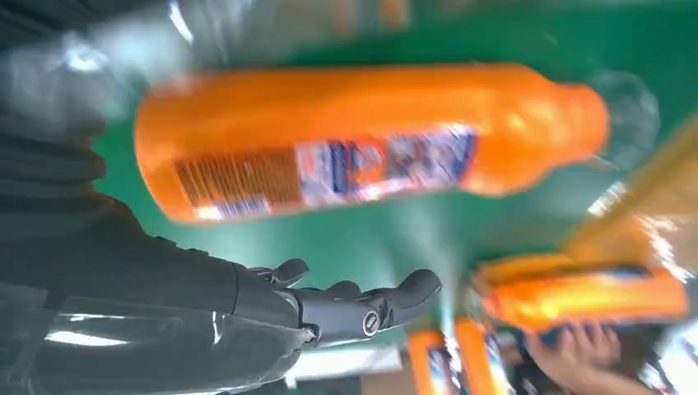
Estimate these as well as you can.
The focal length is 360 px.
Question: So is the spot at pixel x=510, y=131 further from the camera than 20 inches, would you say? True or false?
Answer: False

